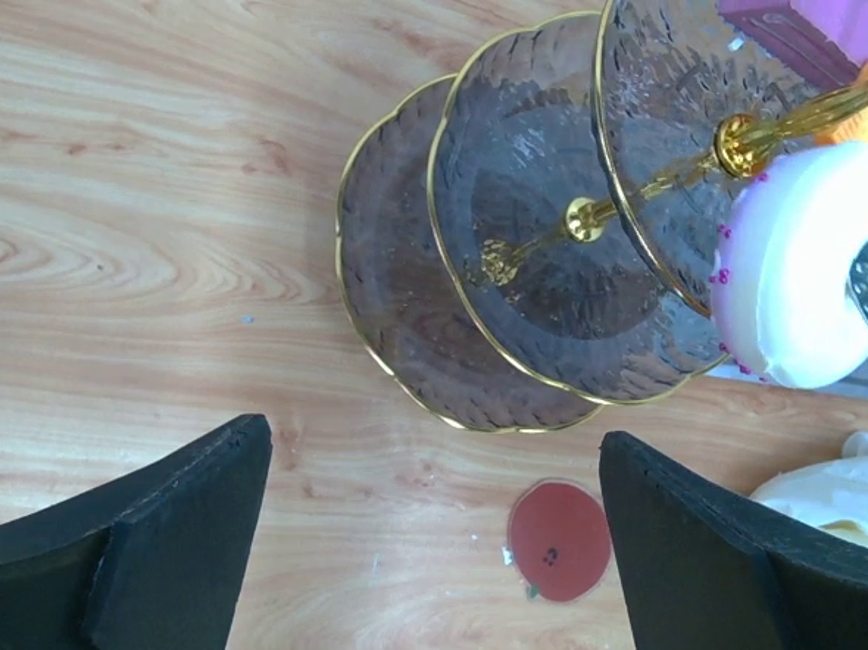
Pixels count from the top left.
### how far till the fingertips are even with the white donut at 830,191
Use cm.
Around 6 centimeters forward.

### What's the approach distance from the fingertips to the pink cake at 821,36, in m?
It's 0.13 meters.

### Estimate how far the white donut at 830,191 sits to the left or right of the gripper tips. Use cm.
Something like 10 centimeters right.

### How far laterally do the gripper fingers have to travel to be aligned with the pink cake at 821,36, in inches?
My estimate is 5 inches right.

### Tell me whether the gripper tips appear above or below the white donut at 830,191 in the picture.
In the picture, the gripper tips are below the white donut at 830,191.

